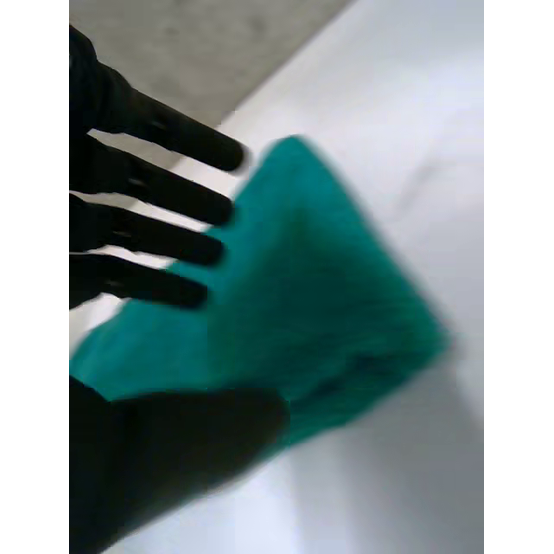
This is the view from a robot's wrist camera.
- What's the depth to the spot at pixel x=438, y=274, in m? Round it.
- The spot at pixel x=438, y=274 is at a depth of 0.15 metres.
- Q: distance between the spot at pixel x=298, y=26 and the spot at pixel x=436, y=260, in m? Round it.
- The spot at pixel x=298, y=26 and the spot at pixel x=436, y=260 are 0.57 metres apart.
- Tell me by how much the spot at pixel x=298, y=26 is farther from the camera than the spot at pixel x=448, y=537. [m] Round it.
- The depth of the spot at pixel x=298, y=26 exceeds that of the spot at pixel x=448, y=537 by 0.45 metres.
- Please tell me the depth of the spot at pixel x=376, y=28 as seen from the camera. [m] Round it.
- Seen from the camera, the spot at pixel x=376, y=28 lies at a depth of 0.38 metres.
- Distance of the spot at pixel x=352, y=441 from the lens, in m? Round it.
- Judging by eye, the spot at pixel x=352, y=441 is 0.14 metres from the camera.
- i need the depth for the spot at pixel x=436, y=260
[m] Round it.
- From the lens, the spot at pixel x=436, y=260 is about 0.16 metres away.
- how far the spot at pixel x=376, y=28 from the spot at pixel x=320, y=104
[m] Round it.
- From the spot at pixel x=376, y=28 to the spot at pixel x=320, y=104 it is 0.12 metres.
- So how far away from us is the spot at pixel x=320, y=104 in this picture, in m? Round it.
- Relative to the camera, the spot at pixel x=320, y=104 sits at a depth of 0.35 metres.
